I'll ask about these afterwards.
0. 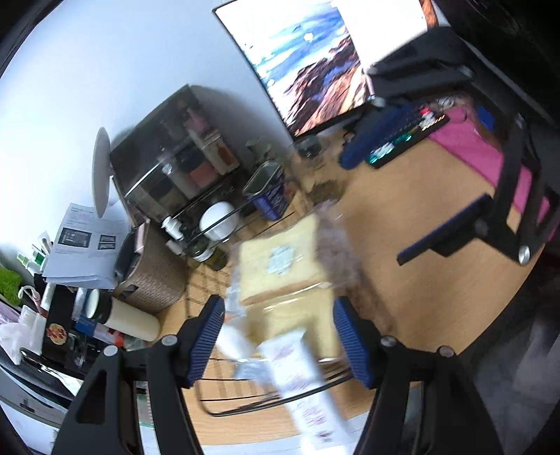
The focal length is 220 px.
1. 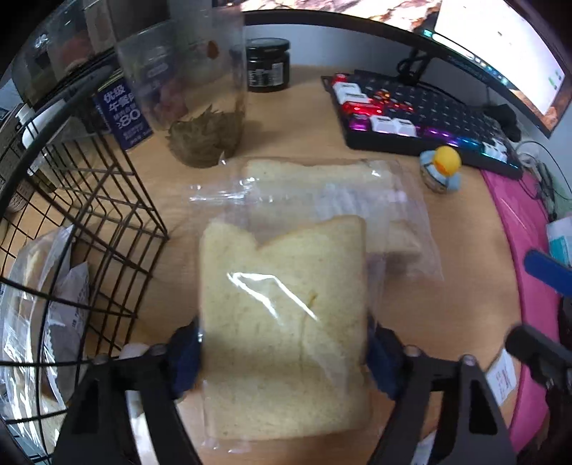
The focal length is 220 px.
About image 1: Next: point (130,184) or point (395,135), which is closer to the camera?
Point (130,184)
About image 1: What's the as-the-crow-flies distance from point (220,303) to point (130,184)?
7.2 centimeters
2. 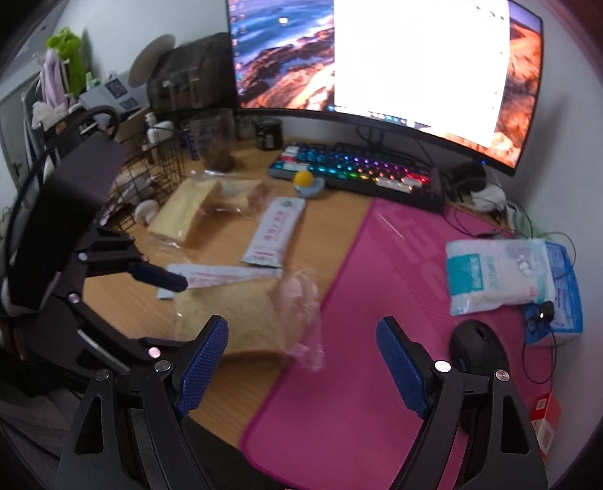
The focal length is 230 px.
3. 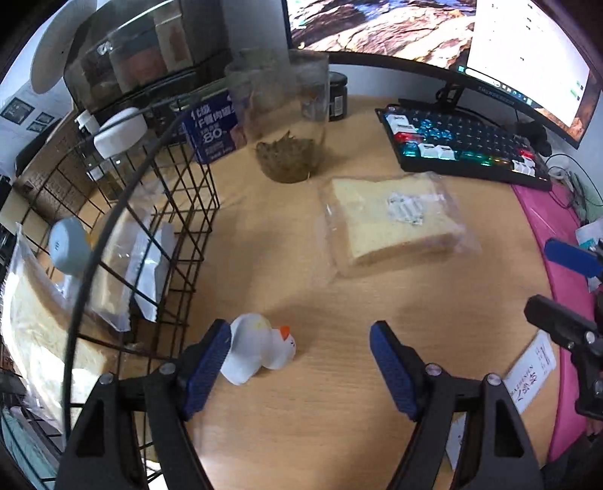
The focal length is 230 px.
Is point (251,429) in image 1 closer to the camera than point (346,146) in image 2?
Yes
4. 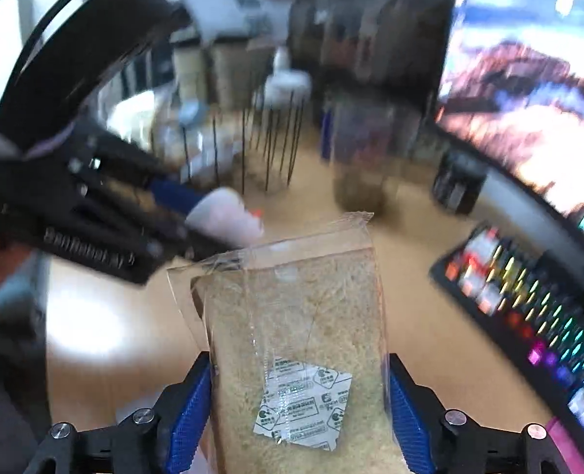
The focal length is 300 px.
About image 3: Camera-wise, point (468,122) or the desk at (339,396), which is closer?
The desk at (339,396)
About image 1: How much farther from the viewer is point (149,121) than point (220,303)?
2.9 centimeters
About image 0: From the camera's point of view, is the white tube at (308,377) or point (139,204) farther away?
Point (139,204)
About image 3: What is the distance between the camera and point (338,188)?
19.2 centimeters
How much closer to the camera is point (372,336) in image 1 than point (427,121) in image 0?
29.4 centimeters
